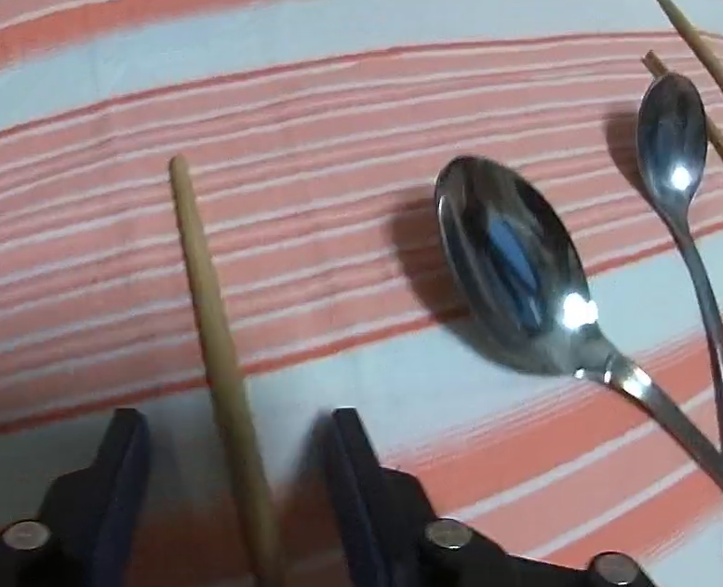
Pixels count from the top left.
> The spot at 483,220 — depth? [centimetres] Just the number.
12.3
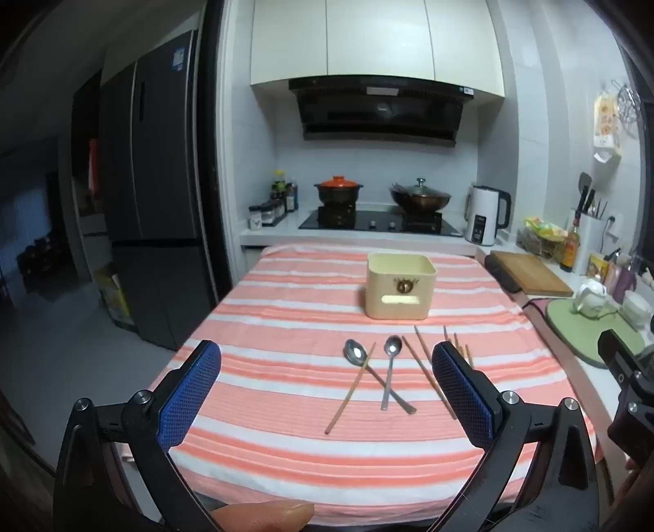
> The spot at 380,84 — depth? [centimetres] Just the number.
88.5
